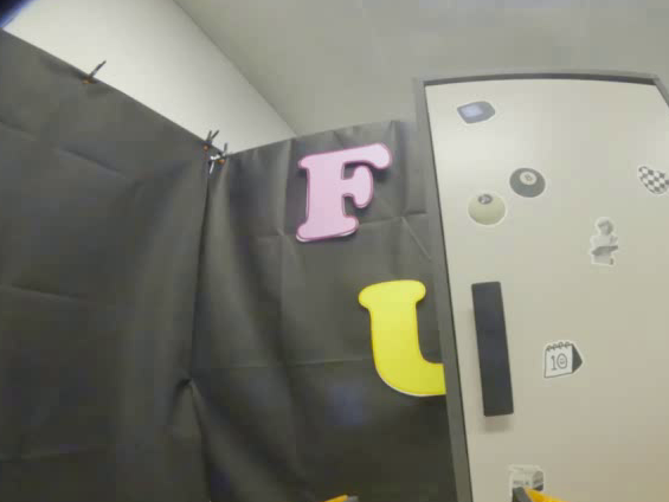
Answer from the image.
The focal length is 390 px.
What depth would a depth sensor at the camera report for the tall cabinet @ (616, 349)? Answer in a sentence. Answer: It's roughly 11.8 inches from the lens.
how far is the point at (240, 276) from the tall cabinet @ (616, 349) in real life
Tell me briefly. Answer: ~40.3 inches
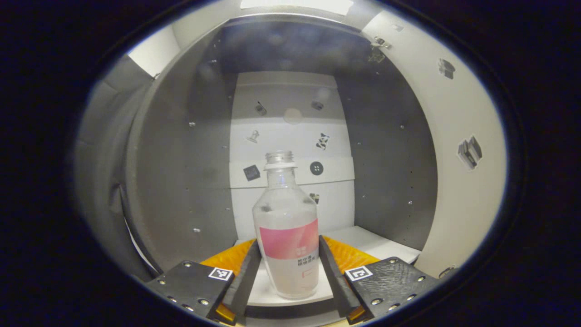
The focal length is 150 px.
What depth would a depth sensor at the camera report for the white cabinet shelf @ (362, 241)? Answer in a sentence. Answer: It's roughly 11.5 inches from the lens.
how far is the white cabinet shelf @ (362, 241) from the point at (373, 183) in real life
Tell me briefly. Answer: ~7.0 inches
